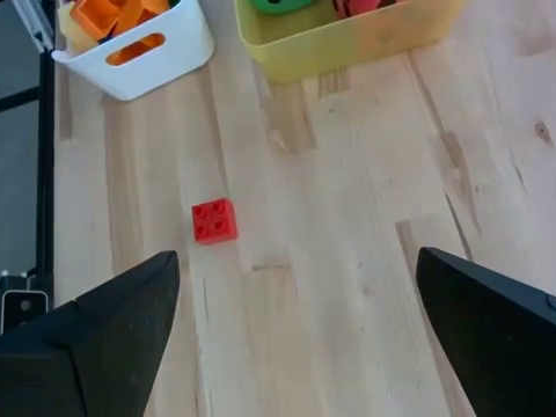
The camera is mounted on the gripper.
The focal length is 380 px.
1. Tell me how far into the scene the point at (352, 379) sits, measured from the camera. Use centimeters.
28 cm
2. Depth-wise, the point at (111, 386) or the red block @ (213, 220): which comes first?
The point at (111, 386)
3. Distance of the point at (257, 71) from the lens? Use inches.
15 in
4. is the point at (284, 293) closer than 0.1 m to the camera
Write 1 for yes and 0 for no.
0
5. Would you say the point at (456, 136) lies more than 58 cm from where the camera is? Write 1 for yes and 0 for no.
0
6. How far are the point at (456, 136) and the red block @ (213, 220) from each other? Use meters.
0.21 m
